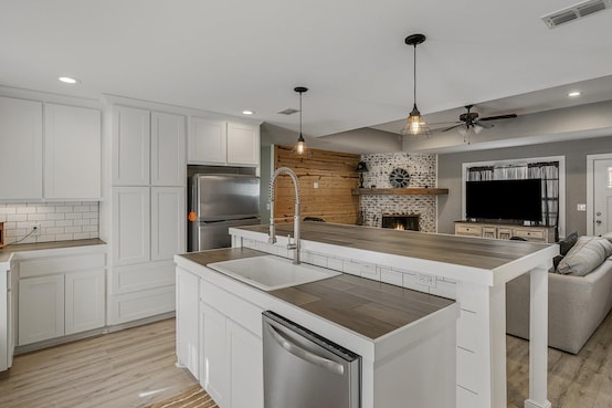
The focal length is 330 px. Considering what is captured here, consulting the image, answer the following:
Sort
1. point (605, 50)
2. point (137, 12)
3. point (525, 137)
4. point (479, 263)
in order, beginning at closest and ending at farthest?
point (479, 263) < point (137, 12) < point (605, 50) < point (525, 137)

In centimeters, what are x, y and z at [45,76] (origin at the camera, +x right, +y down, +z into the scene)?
(-222, -109, 287)

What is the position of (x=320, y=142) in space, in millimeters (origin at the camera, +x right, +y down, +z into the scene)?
(288, -1168, 6216)

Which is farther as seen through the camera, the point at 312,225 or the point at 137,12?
the point at 312,225

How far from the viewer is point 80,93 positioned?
333 cm

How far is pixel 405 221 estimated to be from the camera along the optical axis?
24.5 ft

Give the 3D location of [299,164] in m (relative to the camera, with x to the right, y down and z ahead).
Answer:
(-0.11, -0.81, 6.68)

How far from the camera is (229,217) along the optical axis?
4.06 meters

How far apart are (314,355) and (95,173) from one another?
336 centimetres

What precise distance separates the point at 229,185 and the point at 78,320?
2013 mm

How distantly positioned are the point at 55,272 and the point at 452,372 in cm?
349

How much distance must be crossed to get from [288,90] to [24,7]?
6.54 ft

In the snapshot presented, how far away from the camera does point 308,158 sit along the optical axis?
22.5ft

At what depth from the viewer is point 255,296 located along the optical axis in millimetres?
1761

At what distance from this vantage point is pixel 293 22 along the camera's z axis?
6.49 feet

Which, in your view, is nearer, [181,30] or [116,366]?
[181,30]

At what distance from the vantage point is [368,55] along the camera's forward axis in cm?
246

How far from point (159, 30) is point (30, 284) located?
8.64 ft

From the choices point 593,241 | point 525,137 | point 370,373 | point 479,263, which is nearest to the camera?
point 370,373

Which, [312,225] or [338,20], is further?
[312,225]

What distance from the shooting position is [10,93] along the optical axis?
3.16m

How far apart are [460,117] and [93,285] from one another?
5235mm

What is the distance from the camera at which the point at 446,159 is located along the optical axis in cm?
755
